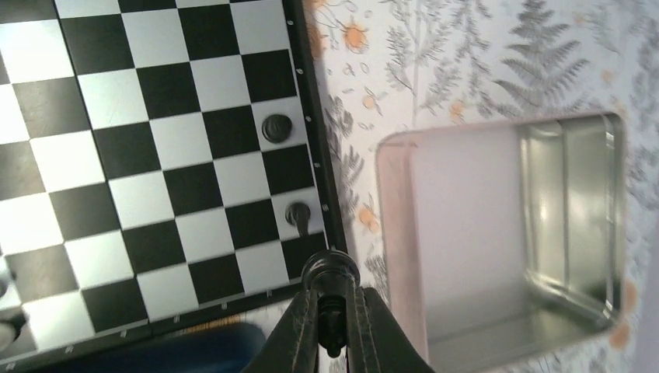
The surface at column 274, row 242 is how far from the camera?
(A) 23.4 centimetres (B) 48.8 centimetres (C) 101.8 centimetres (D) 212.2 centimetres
(A)
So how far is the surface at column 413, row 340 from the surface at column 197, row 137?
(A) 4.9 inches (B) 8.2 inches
(B)
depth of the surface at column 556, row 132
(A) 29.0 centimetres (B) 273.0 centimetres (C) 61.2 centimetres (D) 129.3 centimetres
(A)
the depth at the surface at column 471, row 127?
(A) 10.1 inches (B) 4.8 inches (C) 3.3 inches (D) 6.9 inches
(A)
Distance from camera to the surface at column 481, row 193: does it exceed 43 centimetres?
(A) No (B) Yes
(A)
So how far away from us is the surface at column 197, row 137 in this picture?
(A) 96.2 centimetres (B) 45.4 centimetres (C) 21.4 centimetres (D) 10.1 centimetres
(C)
